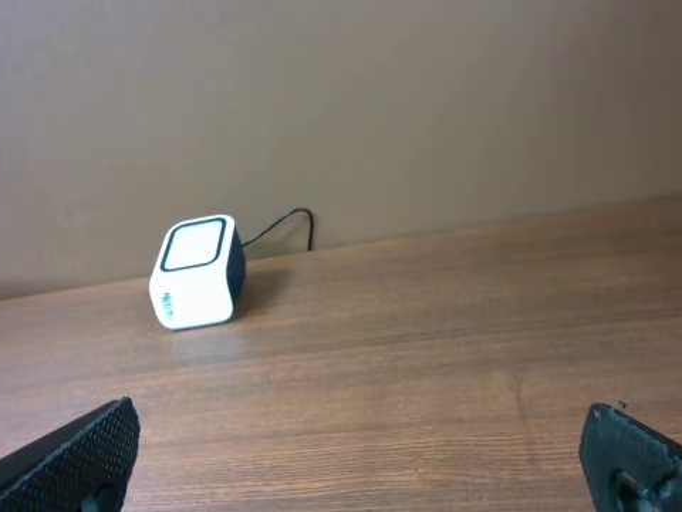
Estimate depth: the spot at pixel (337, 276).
Around 22.1in.

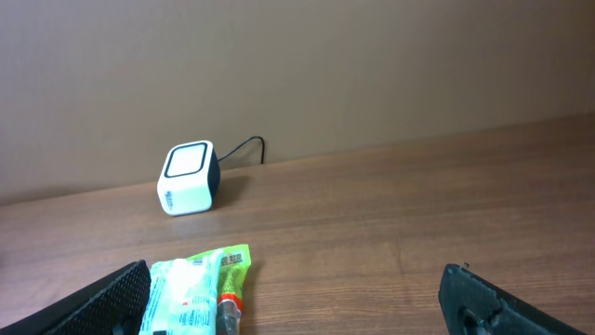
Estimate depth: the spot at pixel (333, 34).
Around 20.9in.

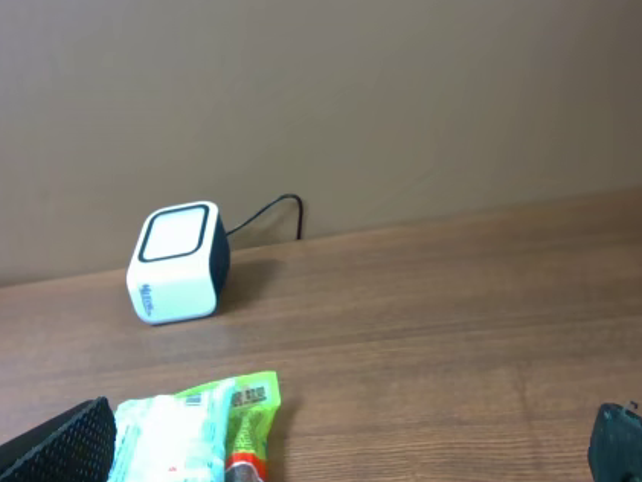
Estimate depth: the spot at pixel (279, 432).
Around 13.9in.

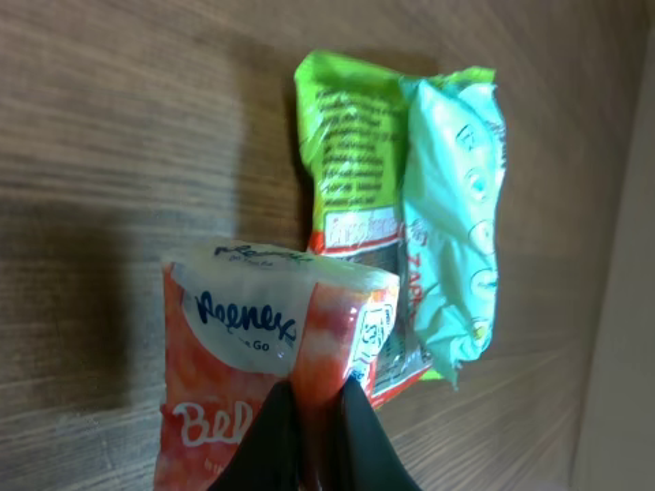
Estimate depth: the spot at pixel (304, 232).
Around 7.1in.

